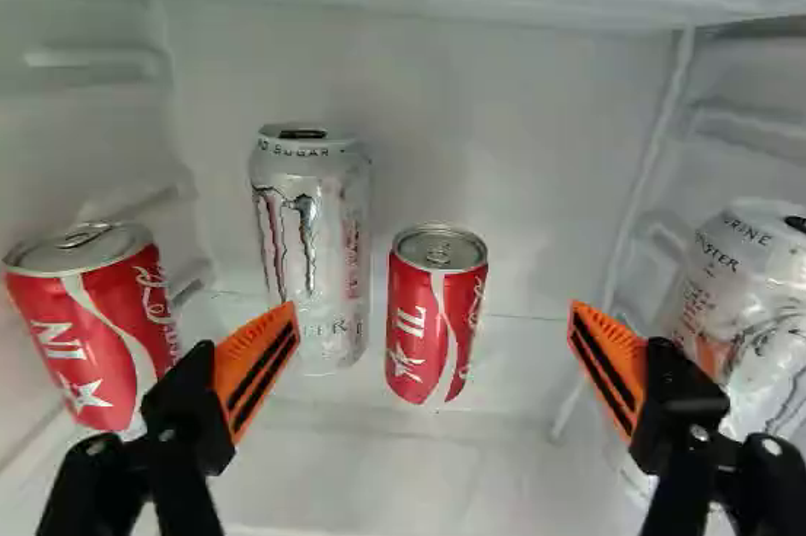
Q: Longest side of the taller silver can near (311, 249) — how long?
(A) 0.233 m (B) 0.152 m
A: B
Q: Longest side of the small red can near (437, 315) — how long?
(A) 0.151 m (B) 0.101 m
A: B
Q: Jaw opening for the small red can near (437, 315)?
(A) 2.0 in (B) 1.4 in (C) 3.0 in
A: A
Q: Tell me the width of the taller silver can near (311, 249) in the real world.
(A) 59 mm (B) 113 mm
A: A
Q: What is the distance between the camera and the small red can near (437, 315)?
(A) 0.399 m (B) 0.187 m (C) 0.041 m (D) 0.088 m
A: B
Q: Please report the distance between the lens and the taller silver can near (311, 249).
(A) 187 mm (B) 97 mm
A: A
